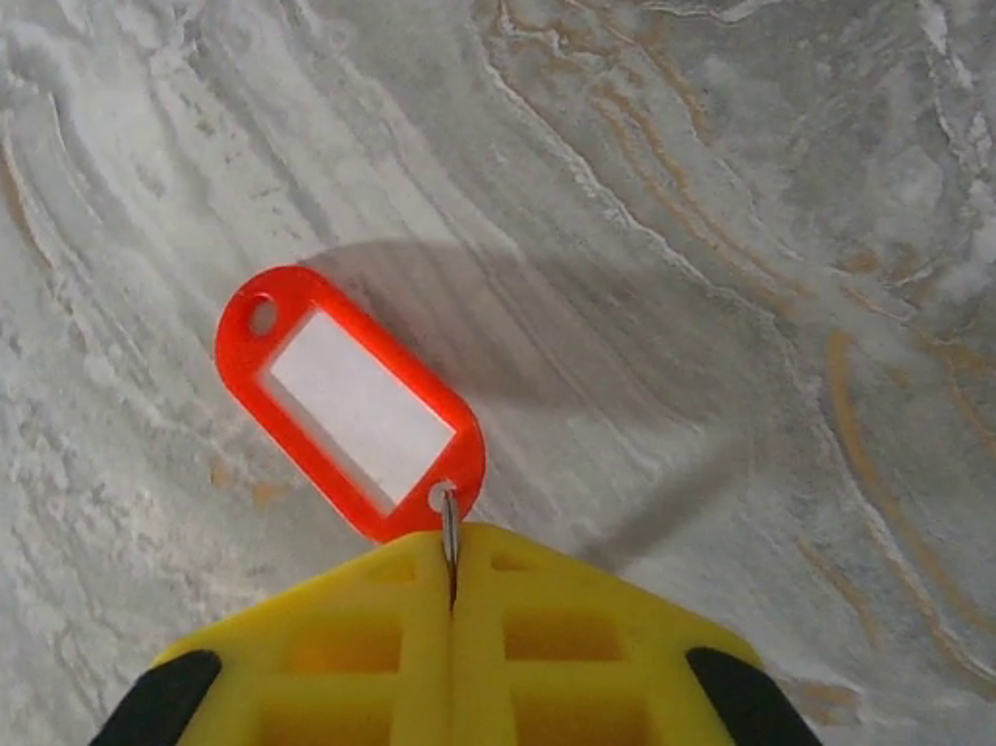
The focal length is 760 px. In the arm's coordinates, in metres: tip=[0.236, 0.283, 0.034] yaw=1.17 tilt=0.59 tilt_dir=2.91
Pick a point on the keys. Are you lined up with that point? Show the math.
Keys: at (351, 404)
Going straight down, the gripper lands at: (464, 541)
Offset right in the image ≈ -0.016 m
Offset up in the image ≈ 0.020 m
Image right, in the arm's axes = (cos(yaw), sin(yaw)) = (cos(1.17), sin(1.17)) = (0.390, 0.921)
Image up, in the arm's axes = (-sin(yaw), cos(yaw)) = (-0.921, 0.390)
Move = offset right × image right + offset up × image up = -0.016 × (0.390, 0.921) + 0.020 × (-0.921, 0.390) = (-0.025, -0.007) m
Target = tip + move = (0.236, 0.283) + (-0.025, -0.007) = (0.211, 0.276) m
Length of the move = √((-0.025)² + (-0.007)²) = 0.026 m
Lined up (within 0.02 m)? 0.026 ≥ 0.02, so no
